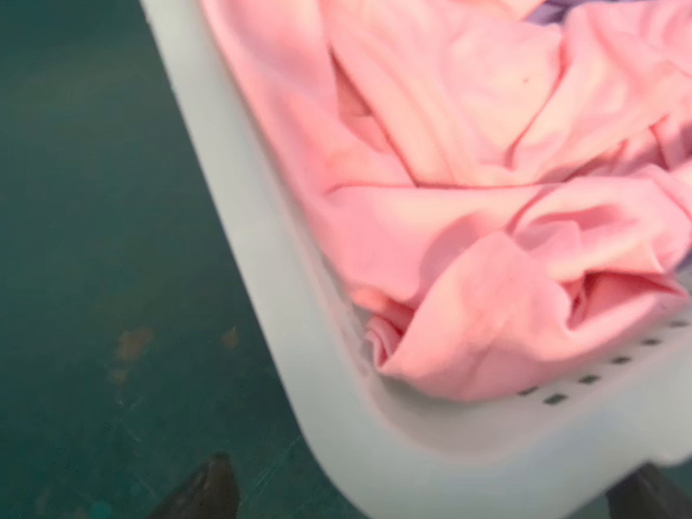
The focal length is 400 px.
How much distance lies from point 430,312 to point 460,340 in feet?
0.036

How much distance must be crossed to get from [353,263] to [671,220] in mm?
107

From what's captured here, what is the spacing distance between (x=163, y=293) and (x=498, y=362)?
159mm

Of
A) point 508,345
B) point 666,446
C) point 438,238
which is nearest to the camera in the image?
point 666,446

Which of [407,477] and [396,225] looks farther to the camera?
[396,225]

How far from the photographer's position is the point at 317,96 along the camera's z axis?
0.142m

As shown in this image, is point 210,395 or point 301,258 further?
point 210,395

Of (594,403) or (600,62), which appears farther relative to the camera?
(600,62)

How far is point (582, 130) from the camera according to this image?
0.153 m

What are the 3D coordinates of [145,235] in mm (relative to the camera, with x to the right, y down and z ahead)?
(-95, -11, 215)

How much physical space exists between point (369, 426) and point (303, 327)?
0.083ft

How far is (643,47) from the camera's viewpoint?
0.151 metres

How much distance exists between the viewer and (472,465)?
0.082 metres

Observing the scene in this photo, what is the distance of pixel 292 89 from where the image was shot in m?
0.134

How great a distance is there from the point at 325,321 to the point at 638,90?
0.161 meters

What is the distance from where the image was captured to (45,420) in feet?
0.614

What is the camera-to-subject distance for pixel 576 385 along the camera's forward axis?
9.6cm

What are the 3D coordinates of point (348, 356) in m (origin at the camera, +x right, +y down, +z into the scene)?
(0.001, 0.020, 0.093)

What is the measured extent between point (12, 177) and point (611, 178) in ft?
0.899

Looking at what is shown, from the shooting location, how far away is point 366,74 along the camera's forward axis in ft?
0.519

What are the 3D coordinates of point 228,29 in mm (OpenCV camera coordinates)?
(-35, -67, 132)

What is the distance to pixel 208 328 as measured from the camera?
0.648ft

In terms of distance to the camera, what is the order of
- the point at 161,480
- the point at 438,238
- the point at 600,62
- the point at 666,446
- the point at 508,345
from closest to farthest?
the point at 666,446, the point at 508,345, the point at 438,238, the point at 600,62, the point at 161,480
